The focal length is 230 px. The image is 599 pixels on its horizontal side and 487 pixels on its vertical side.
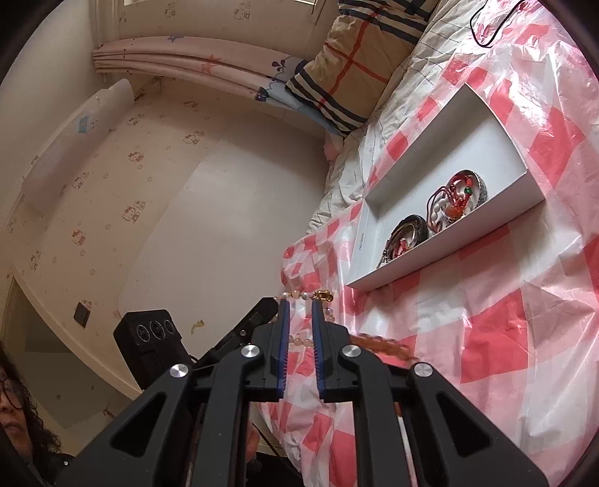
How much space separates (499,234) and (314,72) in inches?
38.10

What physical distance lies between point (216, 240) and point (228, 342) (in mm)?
813

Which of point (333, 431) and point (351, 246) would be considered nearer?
point (333, 431)

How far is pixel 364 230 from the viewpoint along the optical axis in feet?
1.291

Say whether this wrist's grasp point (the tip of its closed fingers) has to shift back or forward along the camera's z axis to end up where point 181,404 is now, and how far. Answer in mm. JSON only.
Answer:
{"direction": "back", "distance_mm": 79}

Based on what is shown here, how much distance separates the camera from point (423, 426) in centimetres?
4.3

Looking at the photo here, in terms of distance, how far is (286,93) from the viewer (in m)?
0.898

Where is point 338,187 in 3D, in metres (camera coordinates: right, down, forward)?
(0.147, -0.251, 0.869)

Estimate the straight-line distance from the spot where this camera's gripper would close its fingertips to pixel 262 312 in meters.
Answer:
0.075

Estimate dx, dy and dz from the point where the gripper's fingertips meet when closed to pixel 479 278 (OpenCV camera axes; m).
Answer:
(0.146, -0.014, 0.019)

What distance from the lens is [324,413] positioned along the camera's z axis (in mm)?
243

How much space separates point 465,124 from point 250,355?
0.338 metres

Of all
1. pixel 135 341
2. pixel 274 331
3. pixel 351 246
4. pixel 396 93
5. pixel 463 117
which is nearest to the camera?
pixel 274 331

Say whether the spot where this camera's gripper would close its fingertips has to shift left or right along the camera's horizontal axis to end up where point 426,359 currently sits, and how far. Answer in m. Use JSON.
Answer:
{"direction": "right", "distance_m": 0.106}

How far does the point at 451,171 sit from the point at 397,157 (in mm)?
242

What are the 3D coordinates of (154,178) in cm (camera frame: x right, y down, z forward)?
(-72.7, -36.1, 93.3)

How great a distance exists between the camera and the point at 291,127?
1256mm

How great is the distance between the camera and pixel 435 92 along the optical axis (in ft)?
1.056

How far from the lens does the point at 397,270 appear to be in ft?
0.834

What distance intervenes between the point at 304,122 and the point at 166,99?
0.993m

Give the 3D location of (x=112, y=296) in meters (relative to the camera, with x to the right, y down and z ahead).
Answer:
(-0.783, 0.189, 0.709)

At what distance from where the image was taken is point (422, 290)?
0.216 m

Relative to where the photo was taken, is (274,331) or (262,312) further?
(262,312)

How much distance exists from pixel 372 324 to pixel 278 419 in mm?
284

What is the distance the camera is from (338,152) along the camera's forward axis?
0.973 metres

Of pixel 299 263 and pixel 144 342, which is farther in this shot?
pixel 299 263

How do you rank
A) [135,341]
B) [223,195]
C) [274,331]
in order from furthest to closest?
1. [223,195]
2. [135,341]
3. [274,331]
